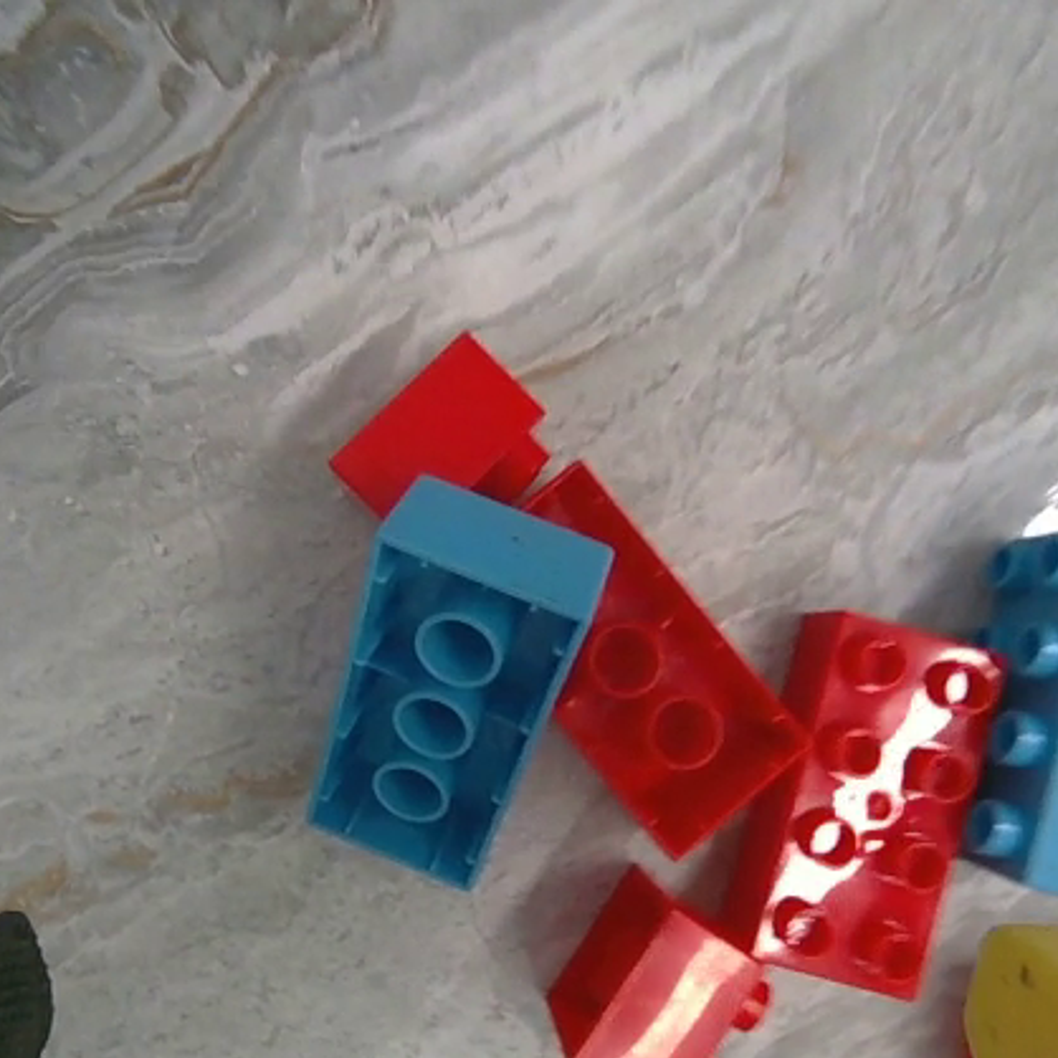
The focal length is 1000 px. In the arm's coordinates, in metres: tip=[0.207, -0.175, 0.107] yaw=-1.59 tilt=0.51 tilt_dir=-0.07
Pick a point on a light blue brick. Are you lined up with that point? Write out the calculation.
Light blue brick: pixel (484, 593)
Spot straight below the gripper: (486, 847)
Error right in the image ≈ 0.000 m
Error up in the image ≈ 0.040 m
Image right, in the arm's axes = (cos(yaw), sin(yaw)) = (cos(-1.59), sin(-1.59)) = (-0.019, -1.000)
Image up, in the arm's axes = (-sin(yaw), cos(yaw)) = (1.000, -0.019)
Move = error right · image right + error up · image up = 0.000 · (-0.019, -1.000) + 0.040 · (1.000, -0.019) = (0.040, -0.001) m
New position = tip + move = (0.207, -0.175) + (0.040, -0.001) = (0.247, -0.176) m
Length of the move = √(0.040² + (-0.001)²) = 0.040 m
Lined up (within 0.02 m)? 0.040 ≥ 0.02, so no
